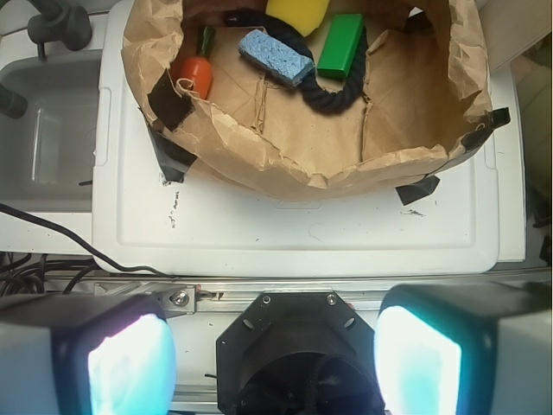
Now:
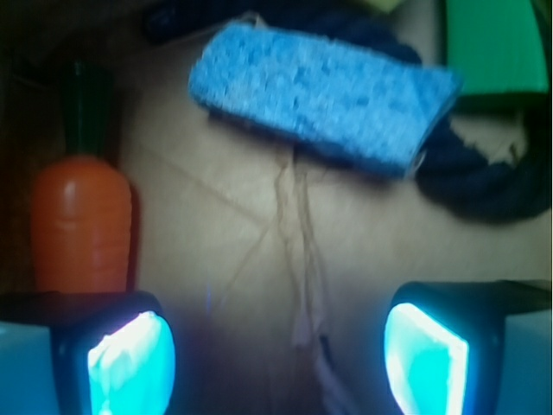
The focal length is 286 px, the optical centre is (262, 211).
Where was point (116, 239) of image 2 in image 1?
[202, 85]
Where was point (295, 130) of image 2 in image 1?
[266, 64]
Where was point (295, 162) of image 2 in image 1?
[265, 78]
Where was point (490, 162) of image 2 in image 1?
[322, 90]
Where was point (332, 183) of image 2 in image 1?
[275, 89]
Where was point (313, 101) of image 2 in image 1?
[273, 57]
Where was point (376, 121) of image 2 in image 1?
[287, 66]
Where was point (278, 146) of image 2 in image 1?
[261, 72]
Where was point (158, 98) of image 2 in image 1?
[223, 45]
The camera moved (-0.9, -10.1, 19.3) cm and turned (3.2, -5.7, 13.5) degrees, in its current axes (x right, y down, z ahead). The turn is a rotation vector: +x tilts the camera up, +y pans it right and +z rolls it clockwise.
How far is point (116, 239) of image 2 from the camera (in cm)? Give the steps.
Same point in image 1: (202, 85)
Lens distortion: small
With the camera's turn undone = (202, 85) rotated by (-3.2, 5.7, -13.5) degrees = (207, 119)
Disparity in y = 119 - 239 = -120 px
Pixels from centre = 119 - 211 = -92 px
Depth = (focal length · move down - pixels from centre · move ahead) / disparity = (286 · (-10.1) - (-92) · 19.3) / (-120) = (-2888.6 - (-1775.6)) / (-120) = -1113 / (-120) = 9.3 cm
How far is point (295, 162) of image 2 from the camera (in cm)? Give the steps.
Same point in image 1: (265, 78)
Lens distortion: small
With the camera's turn undone = (265, 78) rotated by (-3.2, 5.7, -13.5) degrees = (264, 96)
Disparity in y = 96 - 162 = -66 px
Pixels from centre = 96 - 211 = -115 px
Depth = (focal length · move down - pixels from centre · move ahead) / disparity = (286 · (-10.1) - (-115) · 19.3) / (-66) = (-2888.6 - (-2219.5)) / (-66) = -669.1 / (-66) = 10.1 cm
